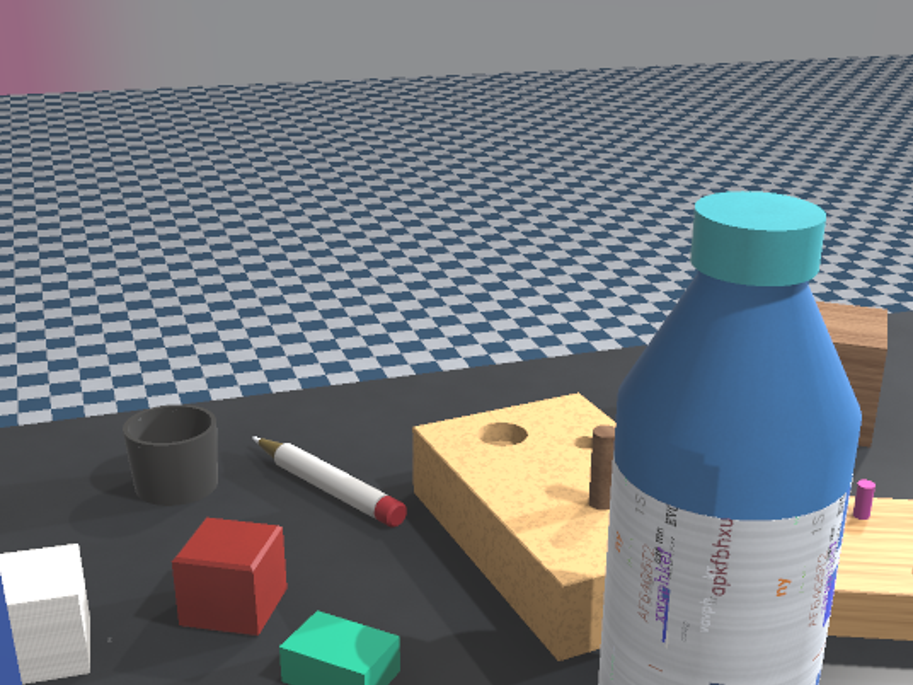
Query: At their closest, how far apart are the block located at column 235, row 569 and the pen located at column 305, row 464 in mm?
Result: 49 millimeters
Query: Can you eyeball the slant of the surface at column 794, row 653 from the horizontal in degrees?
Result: 90 degrees
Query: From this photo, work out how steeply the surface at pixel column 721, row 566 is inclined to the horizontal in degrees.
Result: 90 degrees
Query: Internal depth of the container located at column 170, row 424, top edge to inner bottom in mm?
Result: 20 millimeters
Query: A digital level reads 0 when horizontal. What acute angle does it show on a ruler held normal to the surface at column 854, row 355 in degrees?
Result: 1 degree
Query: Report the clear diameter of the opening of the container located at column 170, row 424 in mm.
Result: 31 millimeters
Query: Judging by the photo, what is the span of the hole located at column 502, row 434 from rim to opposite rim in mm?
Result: 19 millimeters
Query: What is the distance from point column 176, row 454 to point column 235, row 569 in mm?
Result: 88 millimeters
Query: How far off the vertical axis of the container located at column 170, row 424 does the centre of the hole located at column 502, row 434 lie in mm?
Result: 126 millimeters
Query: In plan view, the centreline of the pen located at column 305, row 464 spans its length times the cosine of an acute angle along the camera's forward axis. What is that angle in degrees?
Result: 45 degrees
